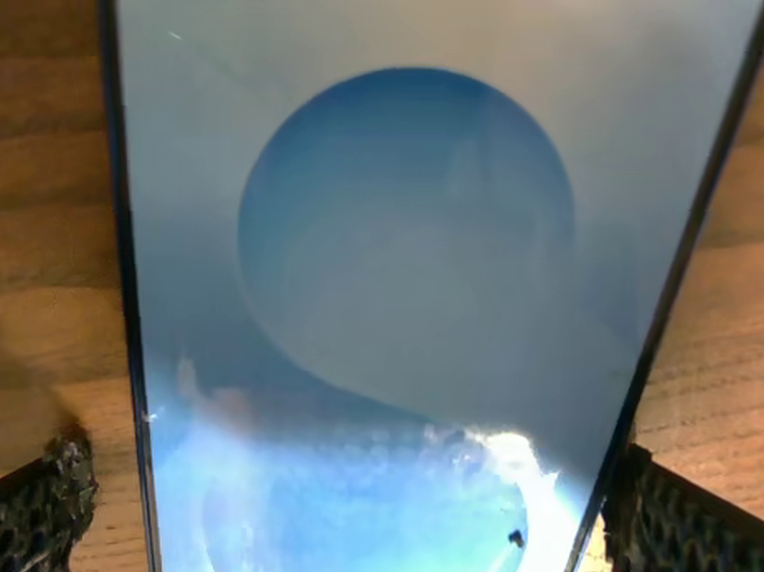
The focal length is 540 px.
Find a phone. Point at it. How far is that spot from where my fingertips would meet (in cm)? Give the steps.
Where the fingertips would meet: pixel (341, 486), depth ≈ 9.5 cm
Phone: pixel (418, 170), depth ≈ 7.4 cm
Ahead = object depth - fingertip depth = 7.4 - 9.5 = -2.1 cm
Right of the fingertips ≈ 1.1 cm
Down from the fingertips ≈ -5.1 cm
Straight-line distance = √(ahead² + right² + down²) = √((-2.1)² + 1.1² + (-5.1)²) = 5.6 cm
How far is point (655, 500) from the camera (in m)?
0.081
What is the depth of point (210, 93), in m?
0.070
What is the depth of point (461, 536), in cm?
9.9
